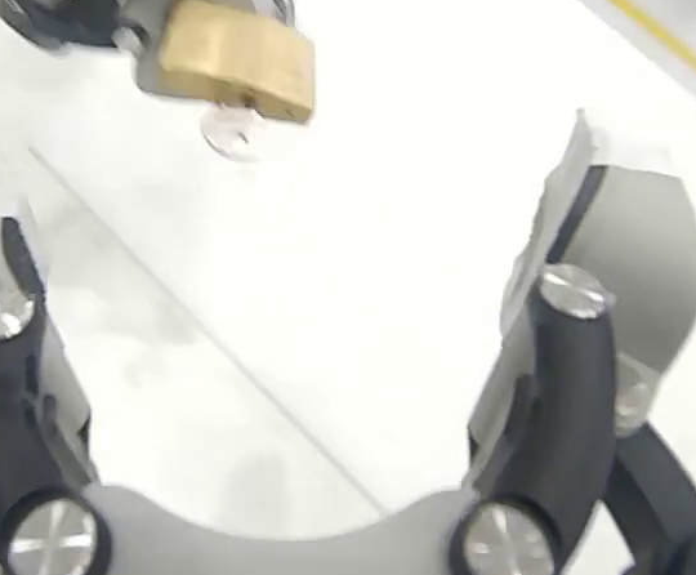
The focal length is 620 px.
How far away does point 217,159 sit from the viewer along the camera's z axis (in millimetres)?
329

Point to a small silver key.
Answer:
(231, 130)

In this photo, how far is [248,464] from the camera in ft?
0.941

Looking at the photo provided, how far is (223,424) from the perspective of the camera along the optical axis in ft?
0.944

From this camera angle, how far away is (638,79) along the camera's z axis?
1.695 feet

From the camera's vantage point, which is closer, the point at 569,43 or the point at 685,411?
the point at 685,411

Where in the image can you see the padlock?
(237, 68)

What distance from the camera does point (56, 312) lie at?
27.2 cm

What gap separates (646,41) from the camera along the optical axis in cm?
188.5

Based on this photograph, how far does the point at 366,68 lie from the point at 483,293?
0.161 metres

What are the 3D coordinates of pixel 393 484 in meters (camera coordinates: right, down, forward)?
(0.022, 0.087, 0.310)

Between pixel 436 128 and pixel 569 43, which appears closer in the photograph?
pixel 436 128

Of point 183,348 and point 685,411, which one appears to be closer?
point 183,348

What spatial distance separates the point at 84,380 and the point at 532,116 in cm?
34.6

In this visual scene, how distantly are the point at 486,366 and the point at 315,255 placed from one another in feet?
0.349

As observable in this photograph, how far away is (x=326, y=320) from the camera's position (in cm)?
32.4

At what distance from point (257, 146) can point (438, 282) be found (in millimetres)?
126

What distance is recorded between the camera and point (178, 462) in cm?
27.6

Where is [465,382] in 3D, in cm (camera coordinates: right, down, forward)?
(6.2, 4.6, 34.4)
